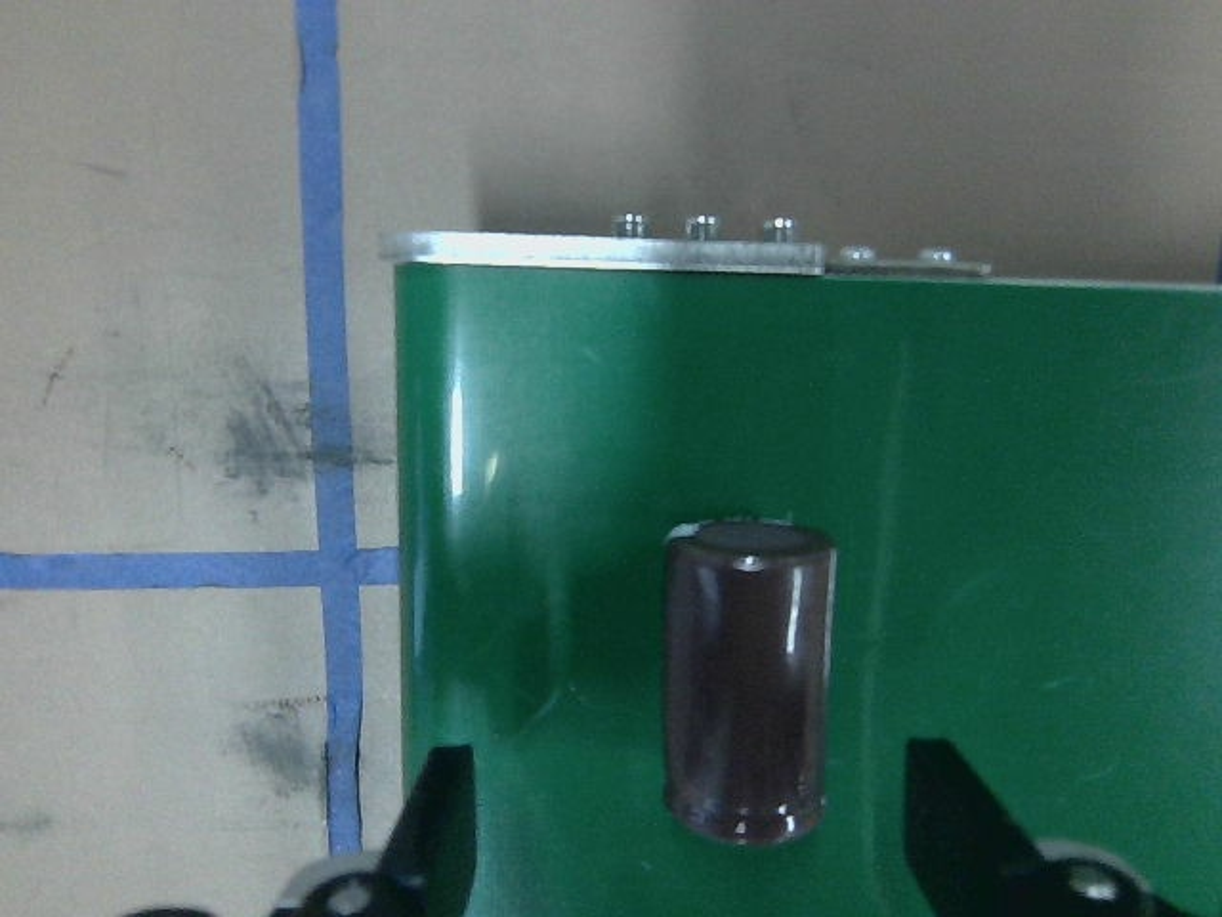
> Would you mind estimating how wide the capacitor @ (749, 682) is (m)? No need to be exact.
About 0.03 m.
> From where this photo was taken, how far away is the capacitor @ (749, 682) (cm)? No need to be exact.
About 16 cm.
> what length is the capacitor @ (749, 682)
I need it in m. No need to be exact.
About 0.06 m.
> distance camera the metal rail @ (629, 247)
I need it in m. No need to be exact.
About 0.16 m.
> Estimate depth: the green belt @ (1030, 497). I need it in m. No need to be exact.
About 0.18 m.
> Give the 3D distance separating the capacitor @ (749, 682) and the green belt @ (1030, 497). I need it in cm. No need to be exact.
About 7 cm.
